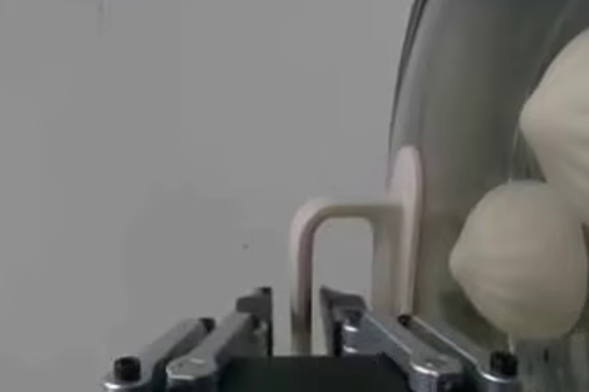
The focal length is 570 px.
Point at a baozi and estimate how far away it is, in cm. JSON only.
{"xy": [517, 256], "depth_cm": 25.7}
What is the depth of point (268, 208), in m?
0.54
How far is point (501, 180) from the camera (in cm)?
29.3
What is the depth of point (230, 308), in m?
0.56
